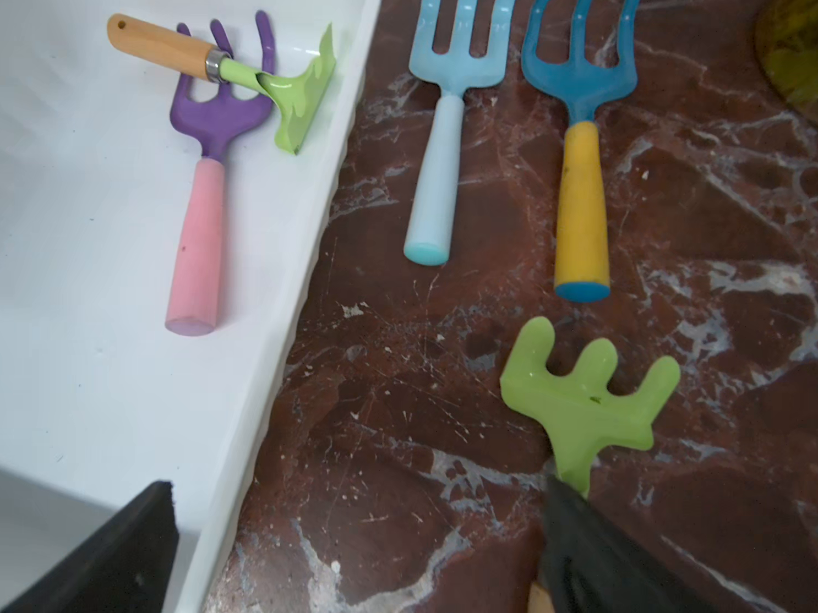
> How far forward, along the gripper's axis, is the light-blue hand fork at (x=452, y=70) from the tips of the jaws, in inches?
8.8 inches
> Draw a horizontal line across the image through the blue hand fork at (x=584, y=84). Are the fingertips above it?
no
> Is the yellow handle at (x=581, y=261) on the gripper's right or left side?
right
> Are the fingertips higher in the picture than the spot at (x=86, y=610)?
yes
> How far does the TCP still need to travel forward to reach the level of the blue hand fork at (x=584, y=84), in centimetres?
20.8 centimetres
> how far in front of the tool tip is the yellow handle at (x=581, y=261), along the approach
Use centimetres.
11.6 centimetres
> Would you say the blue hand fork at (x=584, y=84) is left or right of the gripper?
right
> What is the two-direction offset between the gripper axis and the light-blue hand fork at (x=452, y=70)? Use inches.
right 2.5 inches, up 3.8 inches
